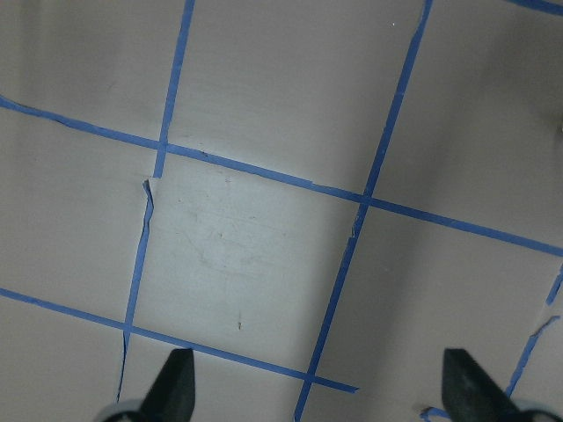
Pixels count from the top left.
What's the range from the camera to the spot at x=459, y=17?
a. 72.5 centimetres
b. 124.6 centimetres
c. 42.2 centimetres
c. 42.2 centimetres
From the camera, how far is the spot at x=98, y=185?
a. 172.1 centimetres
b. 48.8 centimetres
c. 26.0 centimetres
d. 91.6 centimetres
b. 48.8 centimetres
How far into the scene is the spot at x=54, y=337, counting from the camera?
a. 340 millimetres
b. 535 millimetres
b. 535 millimetres
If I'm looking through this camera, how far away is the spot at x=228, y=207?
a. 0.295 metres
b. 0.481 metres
b. 0.481 metres
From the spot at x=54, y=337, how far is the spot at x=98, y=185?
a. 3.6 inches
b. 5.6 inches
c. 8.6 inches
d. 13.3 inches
c. 8.6 inches
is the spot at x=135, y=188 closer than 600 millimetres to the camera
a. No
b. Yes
b. Yes
